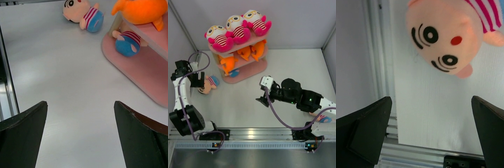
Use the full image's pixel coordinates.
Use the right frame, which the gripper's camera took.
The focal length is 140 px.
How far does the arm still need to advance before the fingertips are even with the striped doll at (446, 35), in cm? 7.6 cm
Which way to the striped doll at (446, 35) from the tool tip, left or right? right
